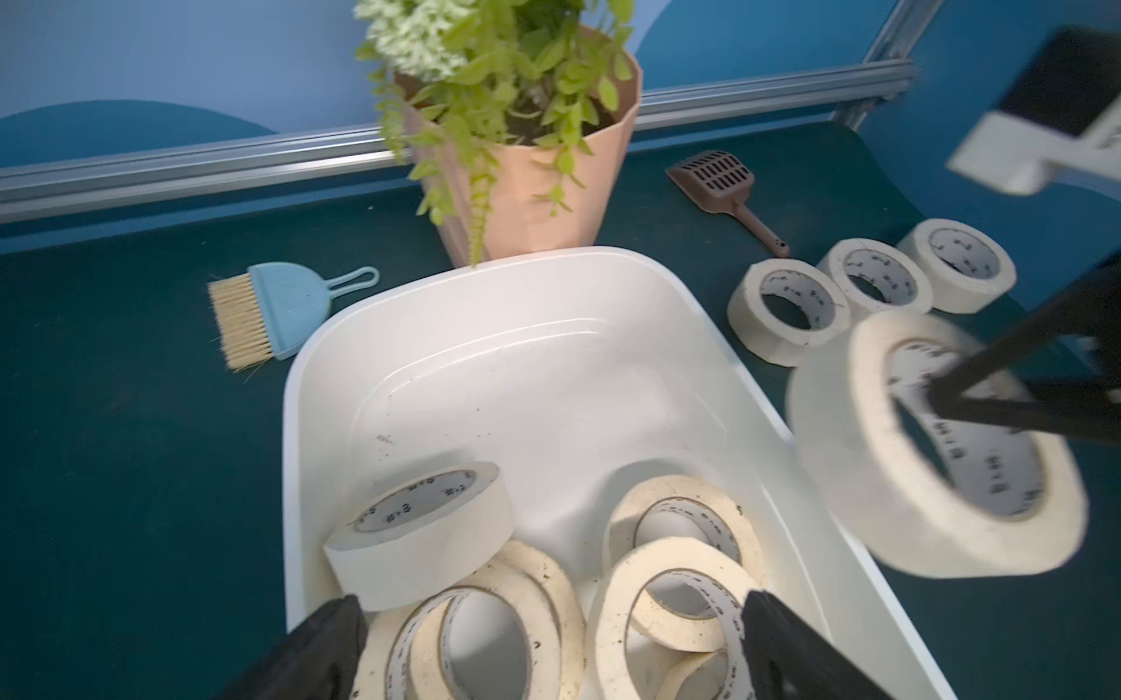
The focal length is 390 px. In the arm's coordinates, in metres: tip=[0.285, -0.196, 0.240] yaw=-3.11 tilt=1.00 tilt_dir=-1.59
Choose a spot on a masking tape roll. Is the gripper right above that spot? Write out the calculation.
Masking tape roll: at (430, 531)
Where the gripper would land: (534, 600)
Gap right in the image ≈ -0.059 m
Gap up in the image ≈ 0.031 m
Image right, in the arm's axes = (cos(yaw), sin(yaw)) = (cos(-3.11), sin(-3.11)) = (-1.000, -0.032)
Image up, in the arm's axes = (-sin(yaw), cos(yaw)) = (0.032, -1.000)
Move = gap right × image right + gap up × image up = -0.059 × (-1.000, -0.032) + 0.031 × (0.032, -1.000) = (0.060, -0.029) m
New position = tip + move = (0.285, -0.196) + (0.060, -0.029) = (0.345, -0.225) m
Length of the move = √(0.060² + (-0.029)²) = 0.067 m
Lined up (within 0.02 m)? 0.067 ≥ 0.02, so no
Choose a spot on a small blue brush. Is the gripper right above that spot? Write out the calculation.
Small blue brush: at (270, 304)
Where the gripper would land: (534, 600)
Gap right in the image ≈ -0.264 m
Gap up in the image ≈ 0.239 m
Image right, in the arm's axes = (cos(yaw), sin(yaw)) = (cos(-3.11), sin(-3.11)) = (-1.000, -0.032)
Image up, in the arm's axes = (-sin(yaw), cos(yaw)) = (0.032, -1.000)
Move = gap right × image right + gap up × image up = -0.264 × (-1.000, -0.032) + 0.239 × (0.032, -1.000) = (0.272, -0.231) m
New position = tip + move = (0.285, -0.196) + (0.272, -0.231) = (0.557, -0.427) m
Length of the move = √(0.272² + (-0.231)²) = 0.357 m
Lined up (within 0.02 m)? 0.357 ≥ 0.02, so no
